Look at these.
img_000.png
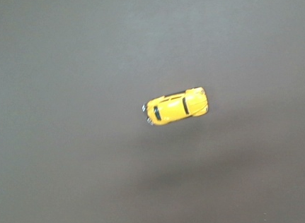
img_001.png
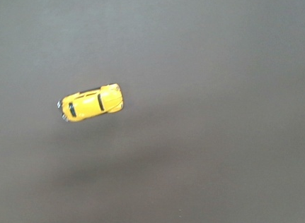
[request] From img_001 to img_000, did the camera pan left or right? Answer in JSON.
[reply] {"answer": "left"}
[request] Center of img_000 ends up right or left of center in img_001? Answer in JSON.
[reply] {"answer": "left"}
